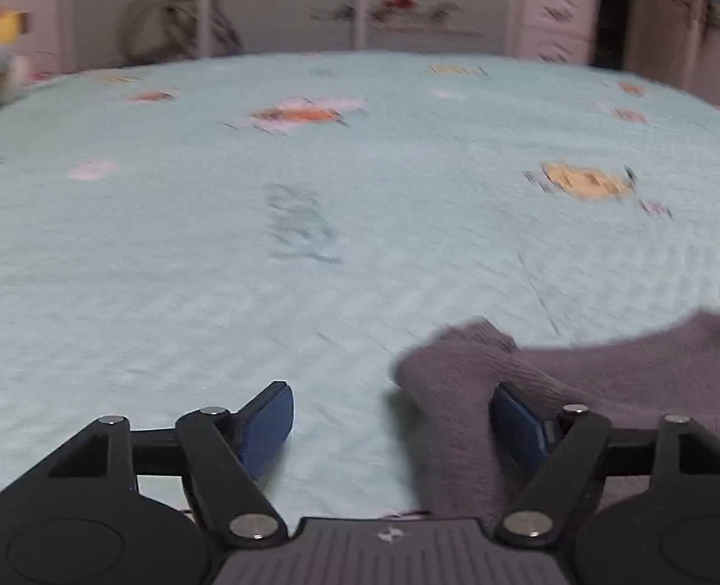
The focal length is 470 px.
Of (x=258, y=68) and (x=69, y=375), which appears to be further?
(x=258, y=68)

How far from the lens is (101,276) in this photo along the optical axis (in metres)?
0.253

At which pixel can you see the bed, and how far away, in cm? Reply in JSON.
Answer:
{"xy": [336, 228], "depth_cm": 30.1}

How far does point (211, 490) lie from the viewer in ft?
0.239

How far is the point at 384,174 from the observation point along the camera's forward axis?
38.0cm

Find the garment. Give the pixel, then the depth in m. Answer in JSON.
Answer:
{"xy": [711, 385], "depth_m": 0.172}

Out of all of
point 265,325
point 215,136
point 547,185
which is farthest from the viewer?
point 215,136

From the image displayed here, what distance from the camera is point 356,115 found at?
20.91 inches

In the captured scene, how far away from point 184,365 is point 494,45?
83.84 inches

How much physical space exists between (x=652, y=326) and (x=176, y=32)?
2.124 meters

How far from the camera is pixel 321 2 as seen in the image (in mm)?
1722

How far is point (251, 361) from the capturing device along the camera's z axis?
0.664 ft

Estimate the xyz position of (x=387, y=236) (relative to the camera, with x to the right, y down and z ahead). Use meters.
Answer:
(0.017, -0.035, 0.294)

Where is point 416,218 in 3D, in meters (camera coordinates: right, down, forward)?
(0.039, -0.051, 0.317)

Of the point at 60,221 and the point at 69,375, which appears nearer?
the point at 69,375

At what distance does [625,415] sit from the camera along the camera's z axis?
156mm

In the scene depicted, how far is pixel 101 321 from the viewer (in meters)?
0.220

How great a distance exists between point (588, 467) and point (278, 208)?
0.283m

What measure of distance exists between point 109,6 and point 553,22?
2.043 m
